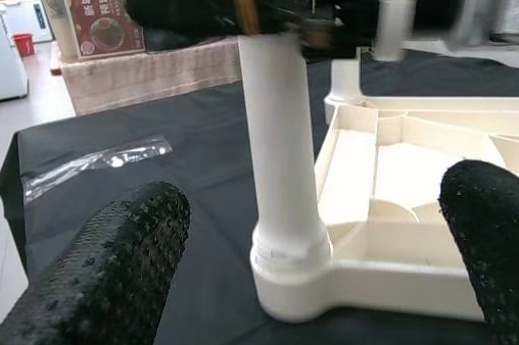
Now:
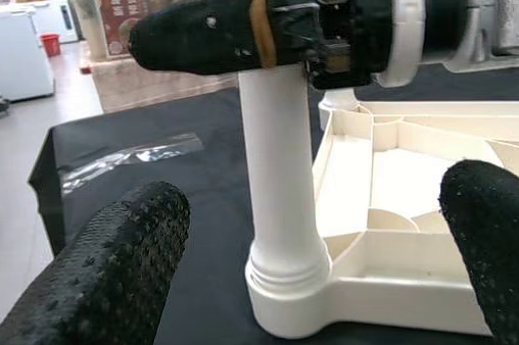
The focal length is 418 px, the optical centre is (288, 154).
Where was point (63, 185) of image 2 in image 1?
[26, 192]
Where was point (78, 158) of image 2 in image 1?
[42, 164]
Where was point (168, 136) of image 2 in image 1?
[136, 139]
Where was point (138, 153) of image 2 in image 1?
[105, 157]
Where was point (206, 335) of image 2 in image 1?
out of view
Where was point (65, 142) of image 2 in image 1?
[30, 147]
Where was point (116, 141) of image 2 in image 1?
[83, 145]
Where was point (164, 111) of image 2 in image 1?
[135, 114]
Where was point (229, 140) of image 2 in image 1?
[199, 142]
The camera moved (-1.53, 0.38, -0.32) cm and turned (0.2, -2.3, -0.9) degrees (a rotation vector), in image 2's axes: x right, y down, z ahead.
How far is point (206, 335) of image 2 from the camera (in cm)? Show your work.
Match in image 1: out of view, so can't triangulate
Depth ≈ 25.8 cm
